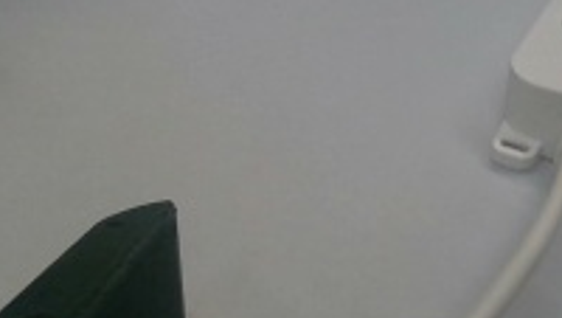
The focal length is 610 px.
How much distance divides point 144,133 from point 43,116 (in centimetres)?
5.4

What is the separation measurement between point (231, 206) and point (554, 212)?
4.44 inches

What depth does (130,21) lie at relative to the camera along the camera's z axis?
13.51 inches

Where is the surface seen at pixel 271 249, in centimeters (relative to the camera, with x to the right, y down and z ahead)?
(-0.3, 3.1, 20.9)

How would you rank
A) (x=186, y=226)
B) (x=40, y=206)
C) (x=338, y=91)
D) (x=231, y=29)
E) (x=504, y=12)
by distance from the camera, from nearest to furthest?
(x=186, y=226)
(x=40, y=206)
(x=338, y=91)
(x=504, y=12)
(x=231, y=29)

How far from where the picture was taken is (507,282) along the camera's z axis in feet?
0.512

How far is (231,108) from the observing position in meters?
0.272

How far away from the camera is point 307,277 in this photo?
19.7 cm

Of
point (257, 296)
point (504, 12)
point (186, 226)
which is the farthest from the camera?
point (504, 12)

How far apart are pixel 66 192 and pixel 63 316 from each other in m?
0.188

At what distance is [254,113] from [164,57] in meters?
0.071

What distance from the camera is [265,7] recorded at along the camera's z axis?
0.333m

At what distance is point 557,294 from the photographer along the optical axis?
17.5 centimetres

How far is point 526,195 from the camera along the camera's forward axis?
20.6 centimetres

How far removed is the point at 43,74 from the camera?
31.8 cm

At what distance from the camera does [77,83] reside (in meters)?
0.307

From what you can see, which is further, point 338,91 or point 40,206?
point 338,91

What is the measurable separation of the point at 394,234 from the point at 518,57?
7.7 cm

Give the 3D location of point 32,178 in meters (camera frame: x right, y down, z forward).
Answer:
(-0.100, 0.008, 0.258)

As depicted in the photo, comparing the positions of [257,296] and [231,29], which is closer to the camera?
[257,296]

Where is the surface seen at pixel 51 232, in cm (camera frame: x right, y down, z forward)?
(-8.4, 2.7, 23.3)

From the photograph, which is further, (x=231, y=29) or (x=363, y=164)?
(x=231, y=29)

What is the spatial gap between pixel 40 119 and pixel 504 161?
20.4 centimetres
